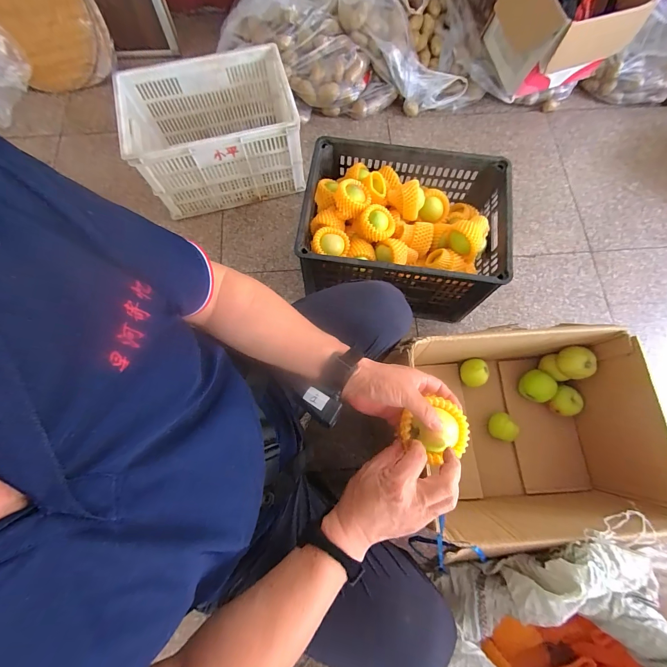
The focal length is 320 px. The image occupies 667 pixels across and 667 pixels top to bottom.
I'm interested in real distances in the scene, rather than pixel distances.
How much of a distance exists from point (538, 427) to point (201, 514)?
2.397ft

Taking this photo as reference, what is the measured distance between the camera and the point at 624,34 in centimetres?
99.1

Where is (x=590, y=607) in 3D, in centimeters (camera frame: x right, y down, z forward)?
(37.4, 39.8, 46.2)

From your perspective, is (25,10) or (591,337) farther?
(25,10)

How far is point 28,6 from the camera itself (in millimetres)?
1098

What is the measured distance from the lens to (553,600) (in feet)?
1.348

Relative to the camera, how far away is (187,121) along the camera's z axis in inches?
42.96

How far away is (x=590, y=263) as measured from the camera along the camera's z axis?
1.057 metres

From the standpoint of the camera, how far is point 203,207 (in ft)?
3.545

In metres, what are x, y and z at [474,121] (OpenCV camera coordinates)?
(0.553, -0.835, 1.248)

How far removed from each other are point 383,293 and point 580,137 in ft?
4.126

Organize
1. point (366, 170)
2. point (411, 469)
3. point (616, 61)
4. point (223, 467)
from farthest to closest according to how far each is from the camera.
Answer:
point (616, 61)
point (366, 170)
point (411, 469)
point (223, 467)

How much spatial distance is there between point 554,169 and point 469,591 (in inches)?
53.14

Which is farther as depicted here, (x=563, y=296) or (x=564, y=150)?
(x=564, y=150)

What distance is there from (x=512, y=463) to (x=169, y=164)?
1.150m

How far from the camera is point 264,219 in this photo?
3.633ft

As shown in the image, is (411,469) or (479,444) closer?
(411,469)

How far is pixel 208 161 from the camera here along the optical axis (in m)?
0.923

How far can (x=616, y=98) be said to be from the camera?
3.980ft

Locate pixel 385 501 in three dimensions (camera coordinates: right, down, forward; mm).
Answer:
(57, 186, 351)

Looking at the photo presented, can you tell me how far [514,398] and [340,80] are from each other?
3.870 feet

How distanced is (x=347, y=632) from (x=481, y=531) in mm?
245

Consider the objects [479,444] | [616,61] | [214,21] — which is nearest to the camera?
[479,444]
